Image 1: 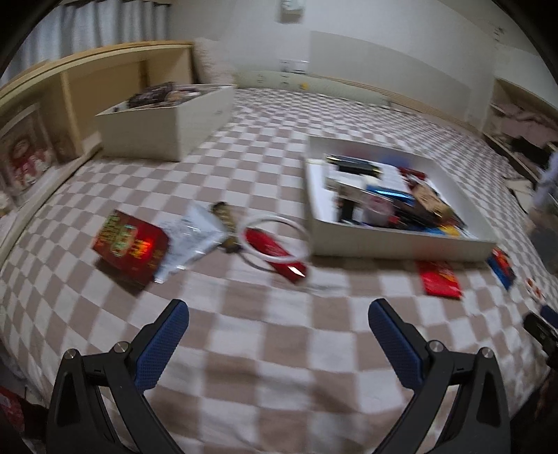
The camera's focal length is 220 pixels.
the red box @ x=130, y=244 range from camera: 171 millimeters
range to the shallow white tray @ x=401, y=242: 206 millimeters
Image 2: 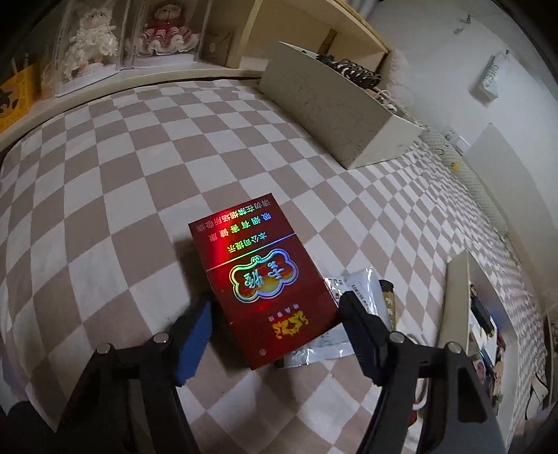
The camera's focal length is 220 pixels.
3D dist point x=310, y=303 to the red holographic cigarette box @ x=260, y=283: 28 millimeters
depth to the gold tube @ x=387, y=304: 165 millimeters
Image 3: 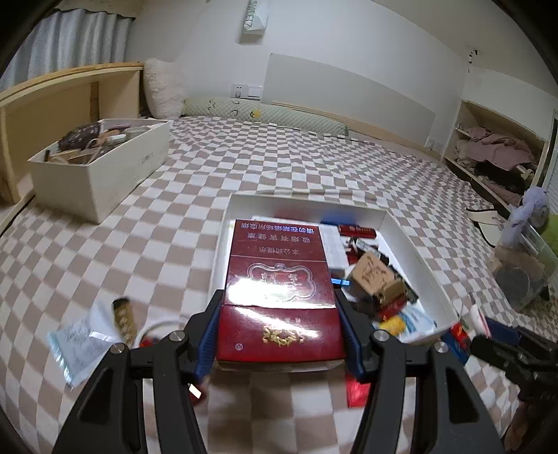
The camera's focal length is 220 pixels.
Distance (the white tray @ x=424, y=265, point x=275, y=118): 976 millimeters
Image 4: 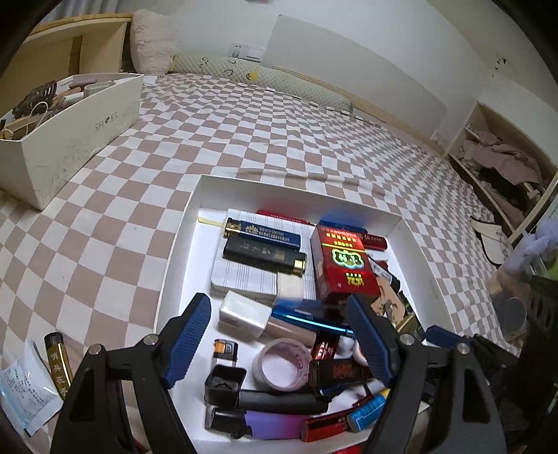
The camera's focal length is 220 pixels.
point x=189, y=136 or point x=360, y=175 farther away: point x=360, y=175
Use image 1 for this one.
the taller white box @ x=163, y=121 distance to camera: 311 millimeters
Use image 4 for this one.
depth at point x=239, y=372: 126 millimeters
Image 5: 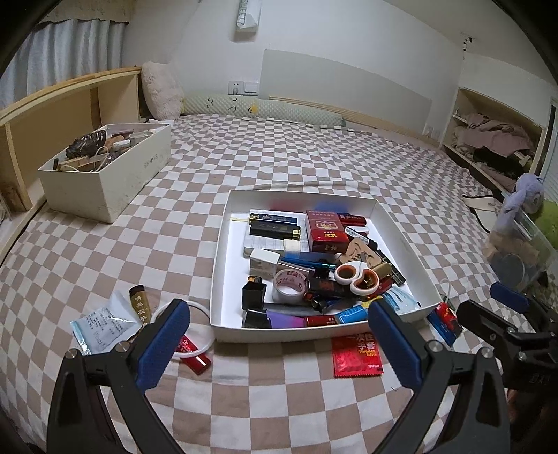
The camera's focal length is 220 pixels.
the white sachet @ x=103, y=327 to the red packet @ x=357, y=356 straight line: 308 millimeters
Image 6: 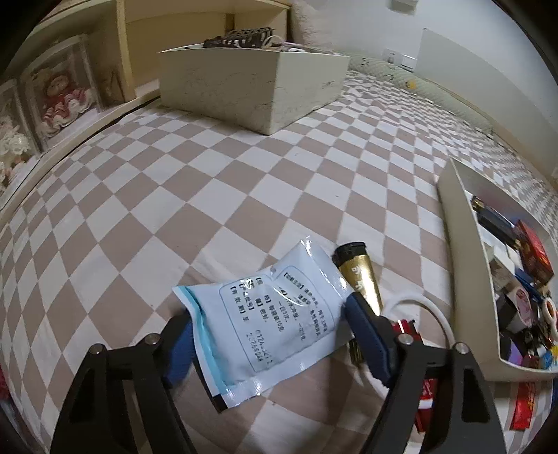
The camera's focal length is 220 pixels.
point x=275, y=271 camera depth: 112 millimeters
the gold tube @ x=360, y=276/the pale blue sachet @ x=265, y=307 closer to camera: the pale blue sachet
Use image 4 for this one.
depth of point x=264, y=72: 749 millimeters
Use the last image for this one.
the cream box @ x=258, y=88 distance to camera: 210 millimeters
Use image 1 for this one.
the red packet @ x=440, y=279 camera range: 202 millimeters
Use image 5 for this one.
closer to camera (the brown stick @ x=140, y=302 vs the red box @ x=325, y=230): the brown stick
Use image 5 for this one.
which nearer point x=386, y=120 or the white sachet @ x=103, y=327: the white sachet @ x=103, y=327
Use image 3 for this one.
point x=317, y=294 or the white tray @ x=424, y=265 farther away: the white tray @ x=424, y=265
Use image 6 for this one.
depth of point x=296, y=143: 246 millimeters
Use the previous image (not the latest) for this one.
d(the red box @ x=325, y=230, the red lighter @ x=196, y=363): 252 millimeters
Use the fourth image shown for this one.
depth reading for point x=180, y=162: 303 millimeters
